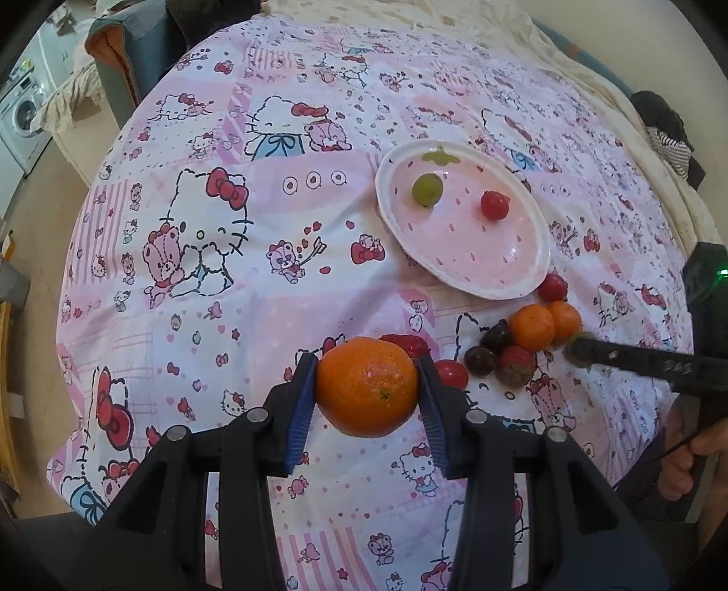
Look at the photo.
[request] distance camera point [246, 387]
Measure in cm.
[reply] 16.5
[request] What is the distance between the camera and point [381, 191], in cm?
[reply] 23.6
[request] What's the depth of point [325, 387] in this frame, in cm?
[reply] 10.0
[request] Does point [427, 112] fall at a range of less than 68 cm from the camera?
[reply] Yes.
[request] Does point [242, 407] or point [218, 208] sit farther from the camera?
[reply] point [218, 208]
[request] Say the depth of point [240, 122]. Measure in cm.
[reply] 24.4
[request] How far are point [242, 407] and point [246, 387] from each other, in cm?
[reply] 1.4
